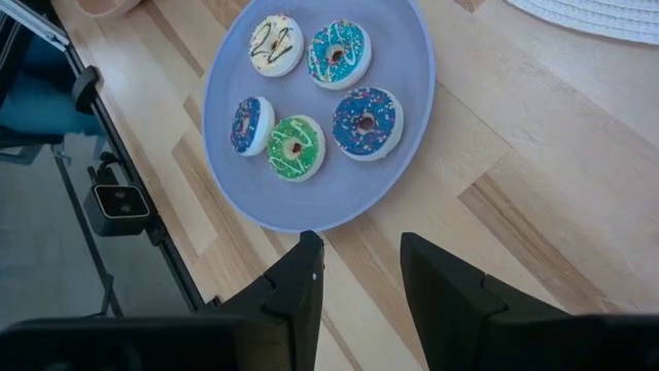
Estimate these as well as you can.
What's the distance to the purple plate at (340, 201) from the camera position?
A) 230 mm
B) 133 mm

A

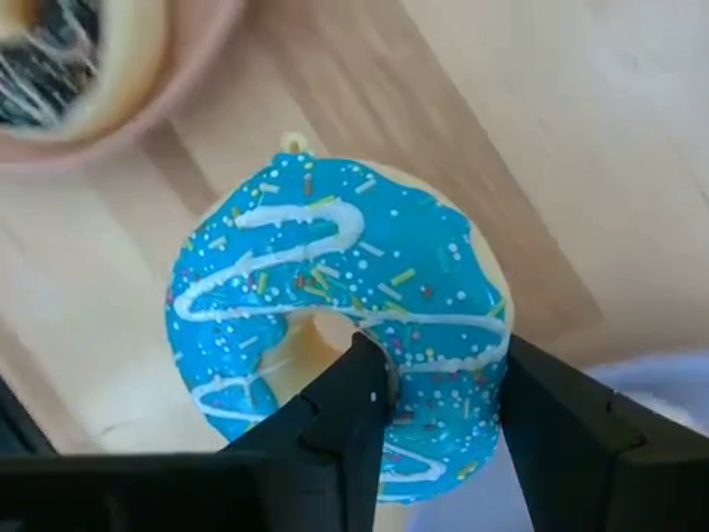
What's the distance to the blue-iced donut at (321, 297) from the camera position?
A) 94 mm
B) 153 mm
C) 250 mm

A

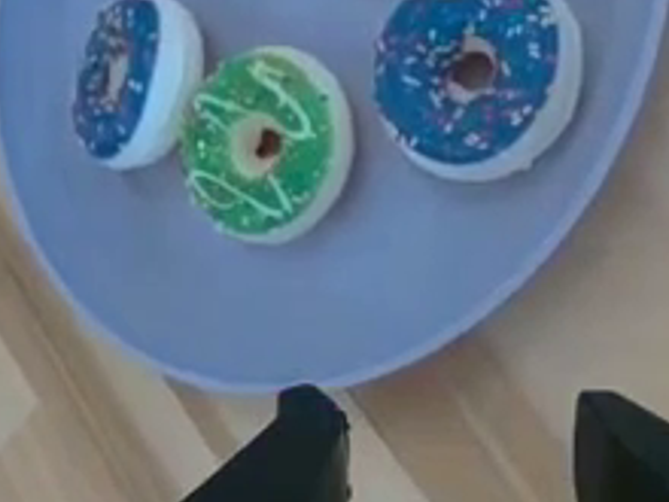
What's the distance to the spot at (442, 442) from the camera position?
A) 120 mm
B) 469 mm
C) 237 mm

C

